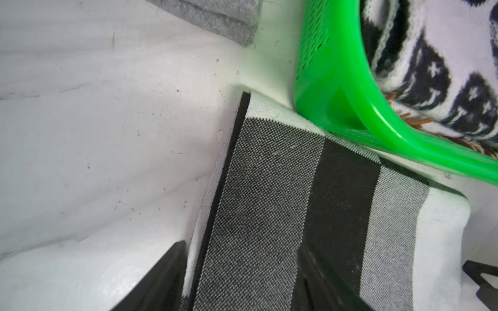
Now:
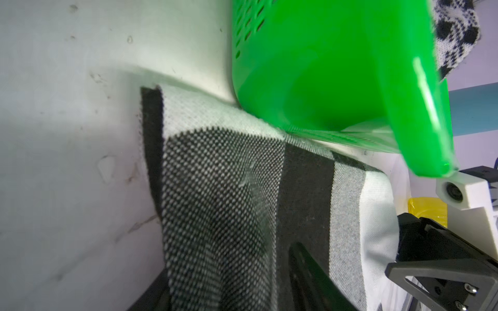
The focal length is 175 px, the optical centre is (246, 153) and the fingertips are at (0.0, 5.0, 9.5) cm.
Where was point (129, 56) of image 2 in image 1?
[235, 80]
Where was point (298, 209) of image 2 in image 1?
[334, 193]
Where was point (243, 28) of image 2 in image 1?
[302, 61]
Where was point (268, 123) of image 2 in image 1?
[314, 123]
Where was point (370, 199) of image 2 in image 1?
[435, 219]
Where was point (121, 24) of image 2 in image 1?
[235, 64]
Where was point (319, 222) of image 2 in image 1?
[355, 212]
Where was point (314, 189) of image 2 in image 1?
[353, 182]
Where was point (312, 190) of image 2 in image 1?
[350, 182]
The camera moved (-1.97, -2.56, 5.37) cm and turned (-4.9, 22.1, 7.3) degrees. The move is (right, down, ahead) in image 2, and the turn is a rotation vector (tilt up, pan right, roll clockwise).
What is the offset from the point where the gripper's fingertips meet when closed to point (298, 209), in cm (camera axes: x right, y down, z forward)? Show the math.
Same point in image 1: (334, 193)
Lens distortion: small
Corrected for the turn = (334, 193) rotated by (4.9, -22.1, -7.3) degrees = (262, 168)
Parallax in y = 168 - 209 = -41 px
Pixels from centre = 168 - 153 = 15 px
Depth = (focal length * move down - pixels from centre * move ahead) / parallax = (175 * (-2.56) - 15 * 5.37) / (-41) = (-448 - 80.55) / (-41) = -528.55 / (-41) = 12.9 cm
Right of the camera ≈ 3.8 cm
Down from the camera ≈ 3.9 cm
From the fingertips = (right, down, depth) - fingertips = (3.8, 3.9, 12.9) - (0.0, 5.0, 9.5) = (3.8, -1.1, 3.4) cm
Between the fingers? no
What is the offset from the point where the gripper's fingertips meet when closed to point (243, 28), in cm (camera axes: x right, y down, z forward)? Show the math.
Same point in image 1: (302, 61)
Lens distortion: small
Corrected for the turn = (302, 61) rotated by (4.9, -22.1, -7.3) degrees = (221, 42)
Parallax in x = 221 - 243 = -22 px
Pixels from centre = 221 - 246 = -25 px
Depth = (focal length * move right - pixels from centre * move ahead) / parallax = (175 * (-1.97) - (-25) * 5.37) / (-22) = (-344.75 - (-134.25)) / (-22) = -210.5 / (-22) = 9.6 cm
Right of the camera ≈ -0.2 cm
Down from the camera ≈ -6.4 cm
From the fingertips = (right, down, depth) - fingertips = (-0.2, -6.4, 9.6) - (0.0, 5.0, 9.5) = (-0.2, -11.4, 0.1) cm
Between the fingers? no
